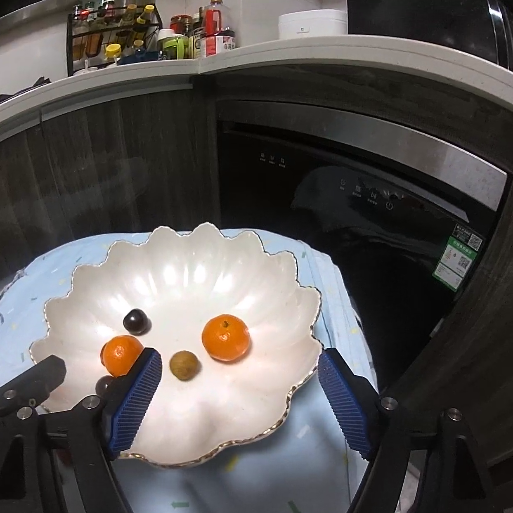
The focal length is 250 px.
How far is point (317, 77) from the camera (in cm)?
27.7
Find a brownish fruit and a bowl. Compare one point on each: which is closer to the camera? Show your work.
Brownish fruit: pixel (184, 364), depth ≈ 21.6 cm
Bowl: pixel (194, 277), depth ≈ 31.9 cm
Depths: 21.6 < 31.9
Closer: brownish fruit
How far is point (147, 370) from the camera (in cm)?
9.6
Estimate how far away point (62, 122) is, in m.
0.350
